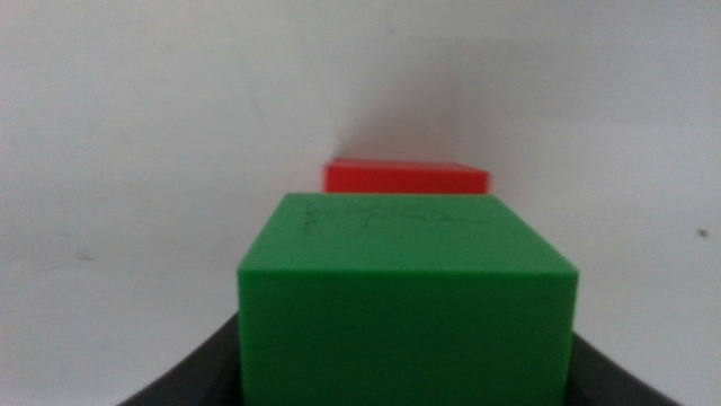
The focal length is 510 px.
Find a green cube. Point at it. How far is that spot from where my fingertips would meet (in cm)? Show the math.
Where the fingertips would meet: at (384, 343), depth ≈ 11.9 cm
Green cube: at (409, 291), depth ≈ 7.8 cm
Forward = object depth − fingertip depth = 7.8 − 11.9 = -4.1 cm
Right of the fingertips ≈ 0.1 cm
Down from the fingertips ≈ -1.9 cm
Total distance = √(forward² + right² + down²) = √((-4.1)² + 0.1² + (-1.9)²) = 4.5 cm
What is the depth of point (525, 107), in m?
0.198
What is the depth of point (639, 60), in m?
0.198
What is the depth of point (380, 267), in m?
0.078
